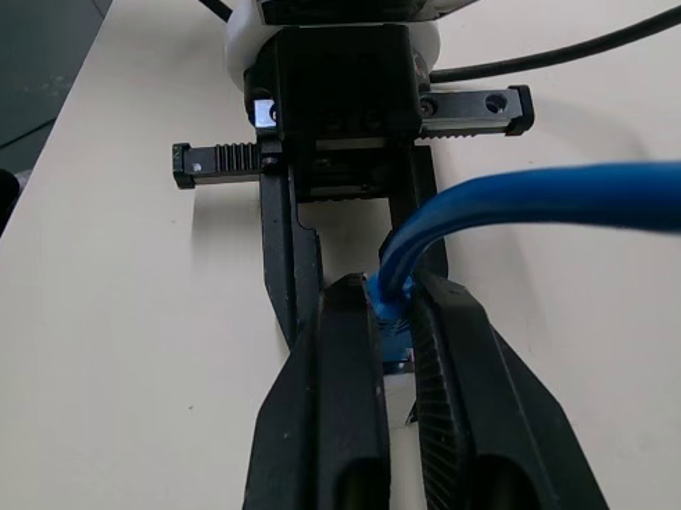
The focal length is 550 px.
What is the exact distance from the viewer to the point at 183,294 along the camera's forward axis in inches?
6.76

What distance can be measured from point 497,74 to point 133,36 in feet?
0.508

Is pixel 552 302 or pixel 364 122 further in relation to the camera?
pixel 552 302

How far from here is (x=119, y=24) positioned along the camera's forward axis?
239 mm

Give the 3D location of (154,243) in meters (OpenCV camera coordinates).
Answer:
(-0.062, -0.004, 0.182)

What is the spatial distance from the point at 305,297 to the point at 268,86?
5.4 cm

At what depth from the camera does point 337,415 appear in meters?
0.063

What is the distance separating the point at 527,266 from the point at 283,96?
0.345 feet

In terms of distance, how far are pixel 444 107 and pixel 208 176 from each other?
0.220 ft

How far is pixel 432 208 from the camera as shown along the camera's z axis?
2.66 inches

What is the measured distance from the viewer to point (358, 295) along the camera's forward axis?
8.3cm

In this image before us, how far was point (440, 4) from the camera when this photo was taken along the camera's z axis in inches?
4.01

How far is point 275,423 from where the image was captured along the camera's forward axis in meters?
0.066

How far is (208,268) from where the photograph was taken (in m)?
0.177

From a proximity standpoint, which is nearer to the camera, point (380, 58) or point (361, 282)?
point (361, 282)

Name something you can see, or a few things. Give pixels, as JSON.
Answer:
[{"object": "blue cable", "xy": [590, 204]}]

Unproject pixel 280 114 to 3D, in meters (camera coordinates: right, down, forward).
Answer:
(-0.014, -0.033, 0.128)

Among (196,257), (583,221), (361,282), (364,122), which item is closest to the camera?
(583,221)
